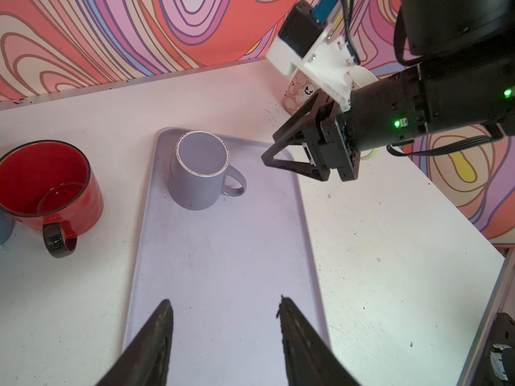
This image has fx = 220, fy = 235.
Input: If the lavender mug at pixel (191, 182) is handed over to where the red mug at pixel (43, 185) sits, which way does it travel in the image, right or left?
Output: left
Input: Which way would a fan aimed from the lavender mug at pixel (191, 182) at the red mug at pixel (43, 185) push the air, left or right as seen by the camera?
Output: left
